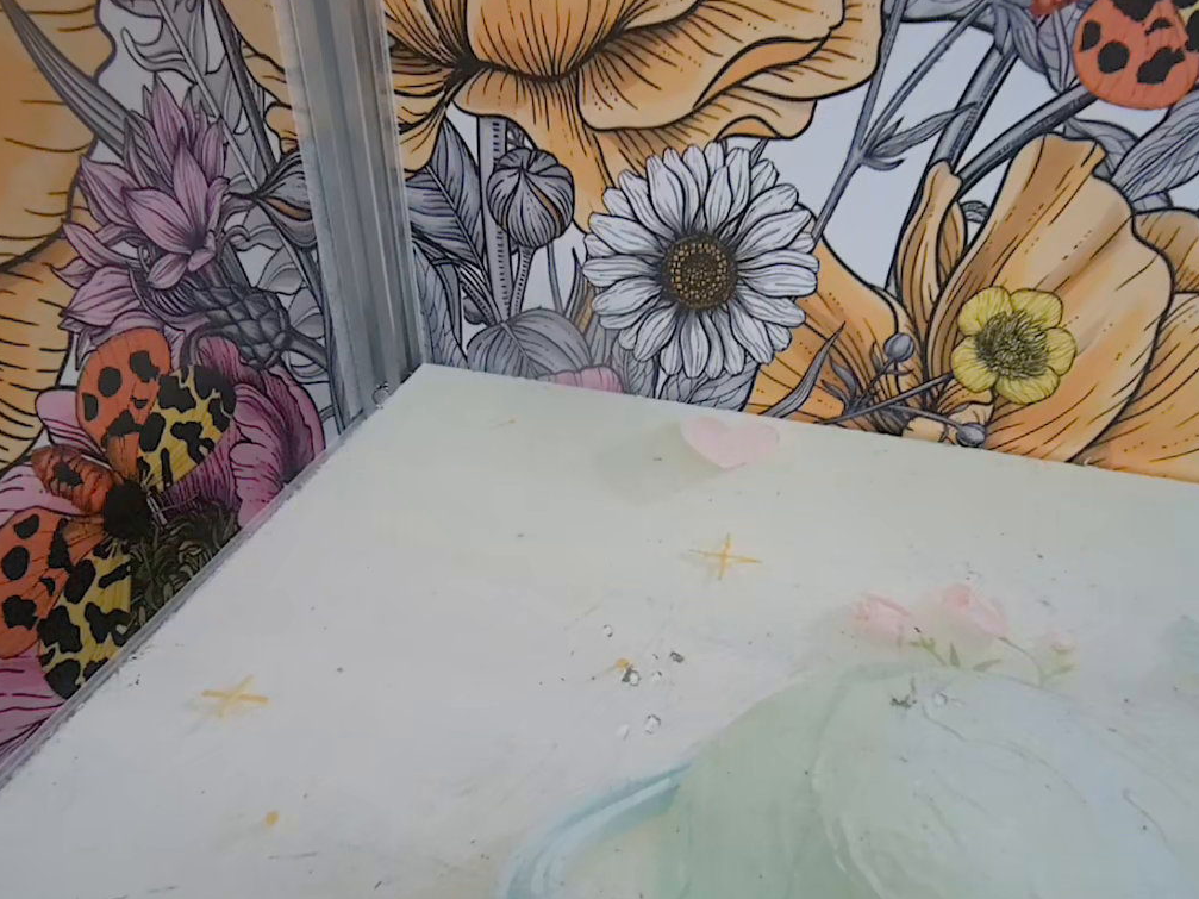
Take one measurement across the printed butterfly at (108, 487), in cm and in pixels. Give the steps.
Actual size ≈ 12.3 cm
Edge pixels: (33, 646), (170, 359)
Apparent size = √((170 − 33)² + (646 − 359)²) = 318 px
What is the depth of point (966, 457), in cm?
40.5
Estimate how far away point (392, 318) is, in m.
0.474
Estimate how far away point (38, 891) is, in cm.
22.0
